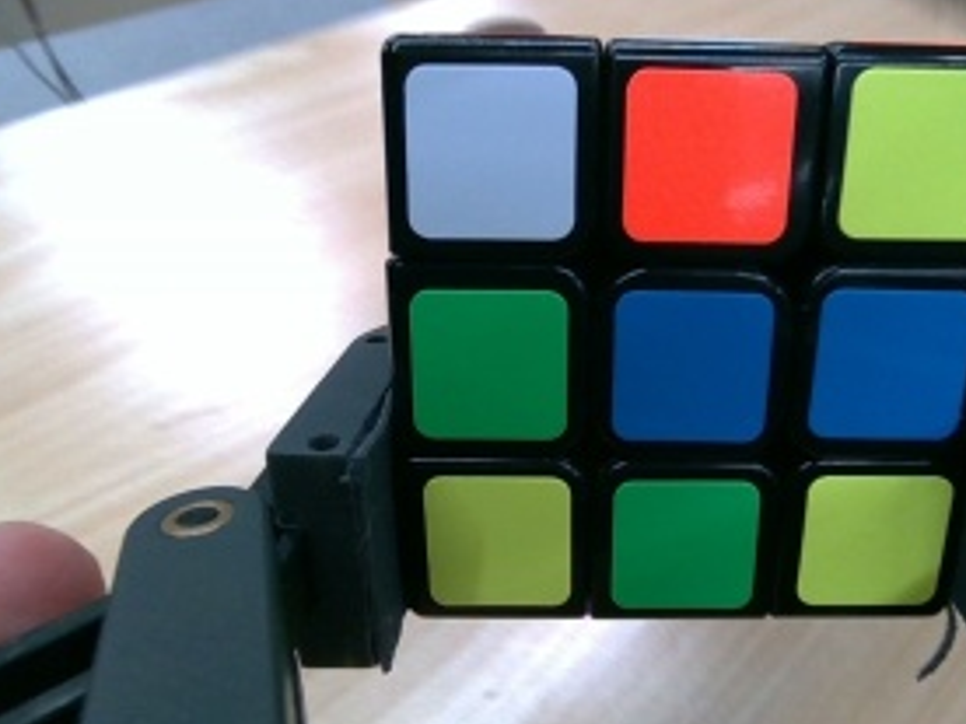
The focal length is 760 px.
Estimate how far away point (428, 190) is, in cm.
7.7
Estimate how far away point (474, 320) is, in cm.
8.1
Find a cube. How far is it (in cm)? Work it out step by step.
Location: (687, 323)
Opposite edges: (698, 612), (709, 42)
Span in pixels = √((709 - 698)² + (612 - 42)²) = 570 px
Actual span ≈ 6.3 cm
Depth = focal length · actual span / span in pixels = 760 · 6.3 / 570 = 8.4 cm
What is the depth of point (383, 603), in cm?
8.1
